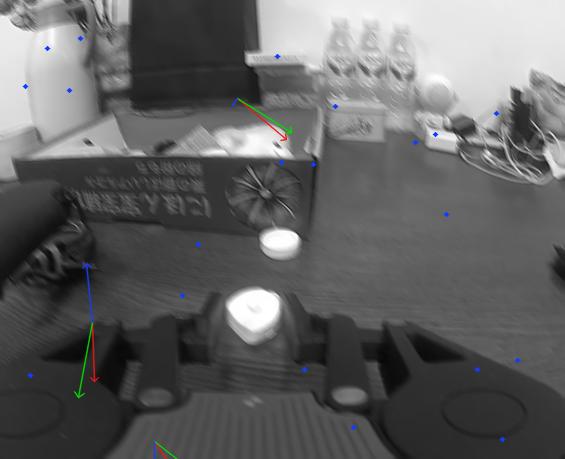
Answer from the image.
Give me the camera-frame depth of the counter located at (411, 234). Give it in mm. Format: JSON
{"answer_mm": 284}
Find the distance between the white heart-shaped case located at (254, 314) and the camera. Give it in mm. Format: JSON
{"answer_mm": 137}
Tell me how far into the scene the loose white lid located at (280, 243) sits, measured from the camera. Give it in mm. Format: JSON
{"answer_mm": 250}
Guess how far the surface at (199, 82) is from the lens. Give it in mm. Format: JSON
{"answer_mm": 560}
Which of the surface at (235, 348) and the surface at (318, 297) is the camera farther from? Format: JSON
{"answer": "surface at (318, 297)"}
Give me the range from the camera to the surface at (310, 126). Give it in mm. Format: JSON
{"answer_mm": 439}
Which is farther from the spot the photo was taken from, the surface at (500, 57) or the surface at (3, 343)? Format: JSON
{"answer": "surface at (500, 57)"}
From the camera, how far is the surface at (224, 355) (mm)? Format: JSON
{"answer_mm": 171}
